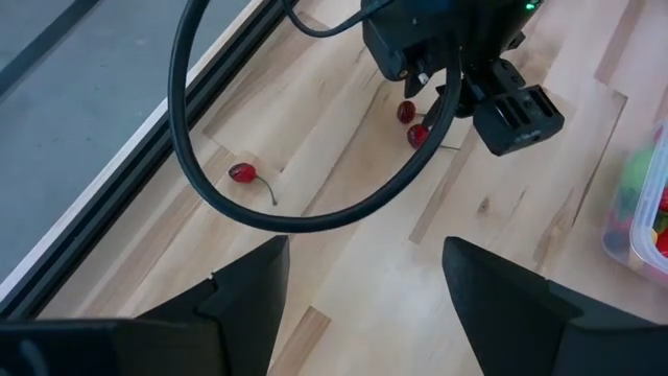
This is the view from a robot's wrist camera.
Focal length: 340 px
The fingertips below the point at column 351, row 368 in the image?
no
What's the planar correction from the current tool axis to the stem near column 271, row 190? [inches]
left 2.8 inches; down 2.0 inches
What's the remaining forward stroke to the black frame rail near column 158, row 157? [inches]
8.0 inches
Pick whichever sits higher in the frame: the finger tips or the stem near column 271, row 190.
the stem near column 271, row 190
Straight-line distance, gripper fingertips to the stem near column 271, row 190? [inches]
8.6 inches
